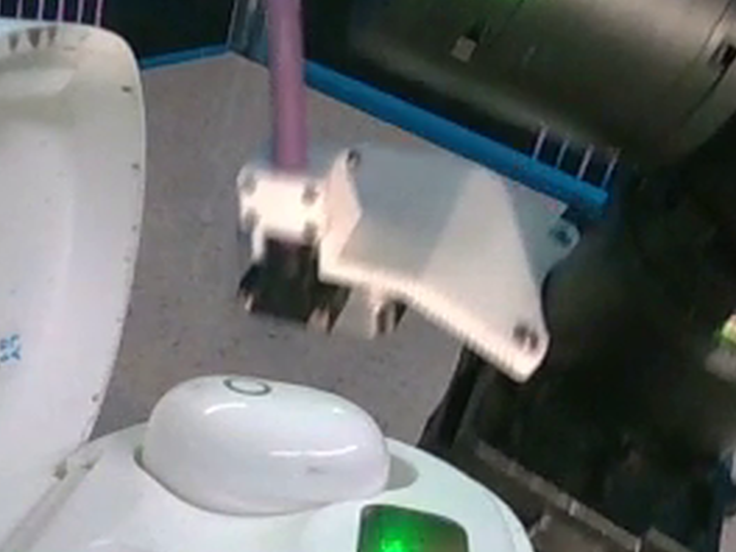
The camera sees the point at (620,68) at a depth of 176 mm.
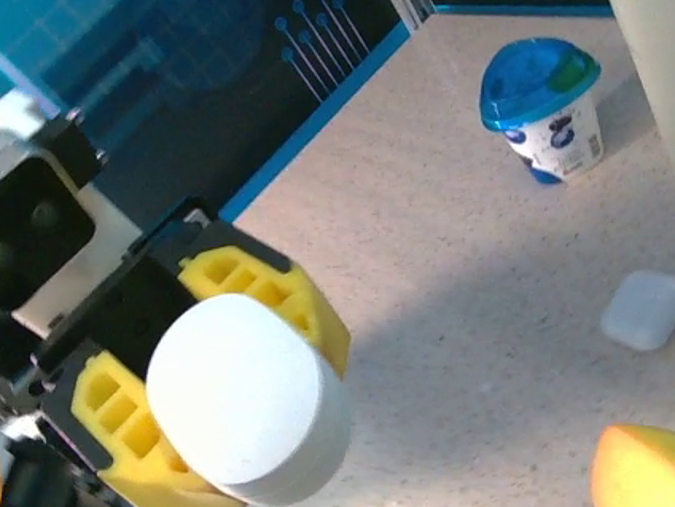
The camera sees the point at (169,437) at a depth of 150 mm.
